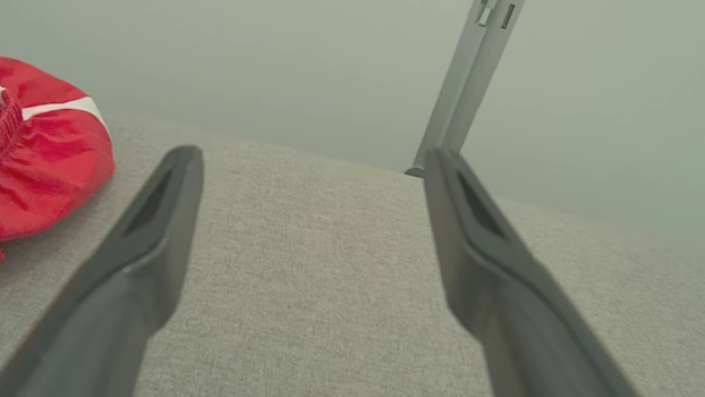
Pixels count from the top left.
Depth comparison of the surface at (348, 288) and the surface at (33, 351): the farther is the surface at (348, 288).
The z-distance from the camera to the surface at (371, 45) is 75.4 cm.
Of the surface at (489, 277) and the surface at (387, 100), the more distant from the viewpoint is the surface at (387, 100).
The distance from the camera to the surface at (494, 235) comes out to 8.7 cm.
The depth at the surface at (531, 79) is 81.1 cm.
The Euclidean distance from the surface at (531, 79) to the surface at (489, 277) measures 78.7 cm.
